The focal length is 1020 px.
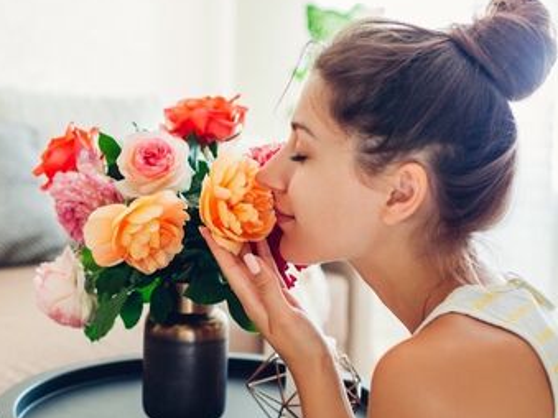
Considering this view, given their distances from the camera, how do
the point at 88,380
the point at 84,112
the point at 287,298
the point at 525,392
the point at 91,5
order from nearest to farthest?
the point at 525,392, the point at 287,298, the point at 88,380, the point at 84,112, the point at 91,5

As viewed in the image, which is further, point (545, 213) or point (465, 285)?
point (545, 213)

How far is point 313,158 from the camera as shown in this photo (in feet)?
3.94

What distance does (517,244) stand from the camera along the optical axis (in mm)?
3367

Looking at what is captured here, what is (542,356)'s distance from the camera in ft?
3.52

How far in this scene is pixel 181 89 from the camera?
4.26 m

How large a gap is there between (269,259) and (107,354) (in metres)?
1.01

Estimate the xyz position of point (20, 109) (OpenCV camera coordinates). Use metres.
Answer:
(-0.75, -0.29, 2.94)

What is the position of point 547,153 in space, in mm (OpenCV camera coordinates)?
(838, -172, 3237)

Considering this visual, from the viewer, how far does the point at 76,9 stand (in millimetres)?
3670

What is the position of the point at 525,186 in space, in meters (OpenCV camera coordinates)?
(0.79, -0.07, 3.32)

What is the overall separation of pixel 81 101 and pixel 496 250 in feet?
6.50

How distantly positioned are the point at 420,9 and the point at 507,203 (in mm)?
2818

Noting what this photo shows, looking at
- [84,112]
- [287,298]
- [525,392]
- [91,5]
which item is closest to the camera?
[525,392]

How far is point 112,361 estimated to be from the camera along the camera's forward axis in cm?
170

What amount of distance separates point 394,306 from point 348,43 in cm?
33

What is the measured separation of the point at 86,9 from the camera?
3.72 m

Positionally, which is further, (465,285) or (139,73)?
(139,73)

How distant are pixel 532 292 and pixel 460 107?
0.23 m

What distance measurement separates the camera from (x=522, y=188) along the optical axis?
3330mm

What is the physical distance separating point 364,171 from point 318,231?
100 millimetres

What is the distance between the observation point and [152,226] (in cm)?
120

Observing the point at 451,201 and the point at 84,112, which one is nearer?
the point at 451,201
